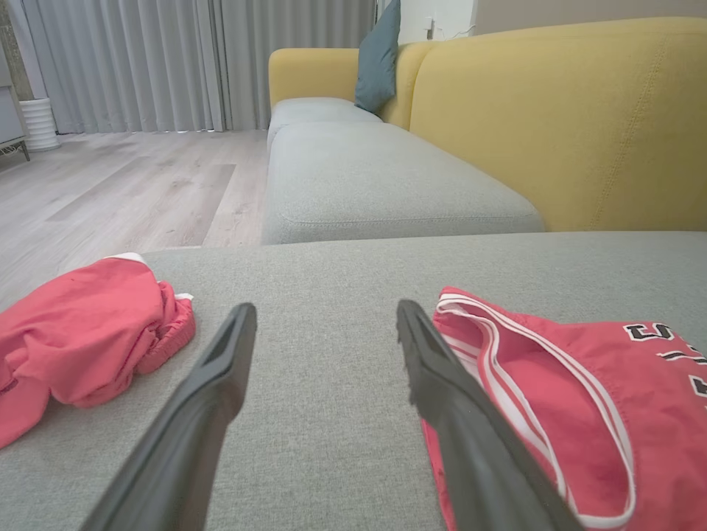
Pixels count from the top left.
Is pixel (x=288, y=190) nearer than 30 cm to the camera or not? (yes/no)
no
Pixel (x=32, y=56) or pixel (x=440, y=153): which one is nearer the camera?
pixel (x=440, y=153)
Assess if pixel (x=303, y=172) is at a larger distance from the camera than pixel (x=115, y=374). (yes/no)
yes
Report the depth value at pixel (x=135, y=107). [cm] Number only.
326.9
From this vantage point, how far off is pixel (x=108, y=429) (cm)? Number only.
22.1
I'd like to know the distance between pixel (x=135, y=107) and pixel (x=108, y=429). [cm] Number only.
393.7
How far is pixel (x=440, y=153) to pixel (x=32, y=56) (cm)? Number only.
385.1
